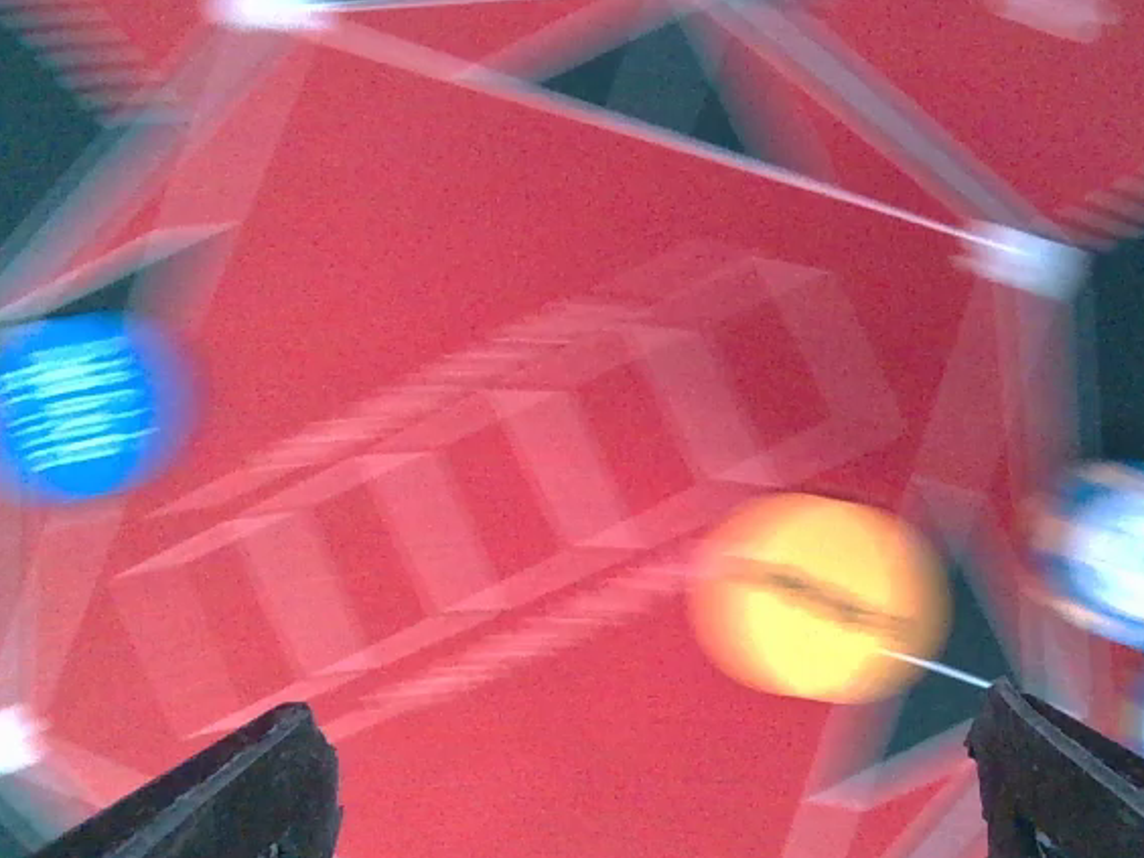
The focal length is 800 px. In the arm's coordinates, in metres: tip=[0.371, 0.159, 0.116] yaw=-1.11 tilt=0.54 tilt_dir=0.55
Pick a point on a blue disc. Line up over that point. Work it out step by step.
Blue disc: at (90, 384)
Going straight down, the gripper lands at: (678, 633)
Gap right in the image ≈ -0.151 m
Gap up in the image ≈ 0.065 m
Image right, in the arm's axes = (cos(yaw), sin(yaw)) = (cos(-1.11), sin(-1.11)) = (0.445, -0.896)
Image up, in the arm's axes = (-sin(yaw), cos(yaw)) = (0.896, 0.445)
Move = gap right · image right + gap up · image up = -0.151 · (0.445, -0.896) + 0.065 · (0.896, 0.445) = (-0.009, 0.164) m
Target = tip + move = (0.371, 0.159) + (-0.009, 0.164) = (0.362, 0.323) m
Length of the move = √((-0.009)² + 0.164²) = 0.164 m
Lined up to begin with (within 0.02 m)? 0.164 ≥ 0.02, so no
